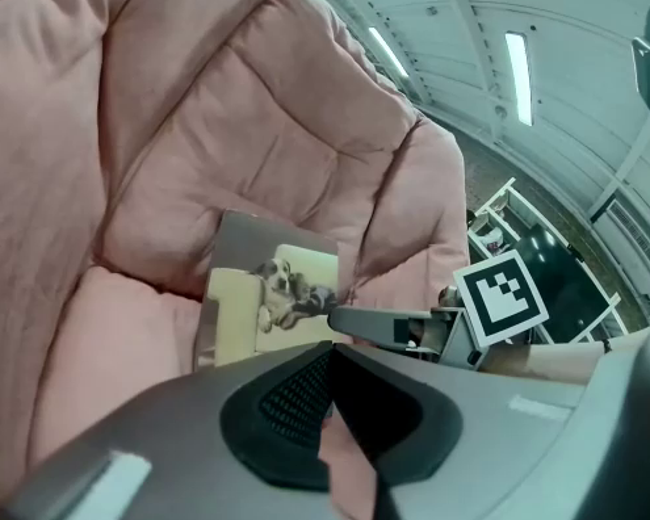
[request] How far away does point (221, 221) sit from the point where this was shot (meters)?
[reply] Roughly 0.219 meters.
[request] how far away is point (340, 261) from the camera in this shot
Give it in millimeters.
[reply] I'd estimate 325 millimeters.
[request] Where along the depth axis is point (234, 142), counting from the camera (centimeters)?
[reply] Its depth is about 20.7 centimeters.
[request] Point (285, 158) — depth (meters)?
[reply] It's about 0.258 meters away.
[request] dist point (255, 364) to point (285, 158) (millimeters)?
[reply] That's roughly 260 millimeters.
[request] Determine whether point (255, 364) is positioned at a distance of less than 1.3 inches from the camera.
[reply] No
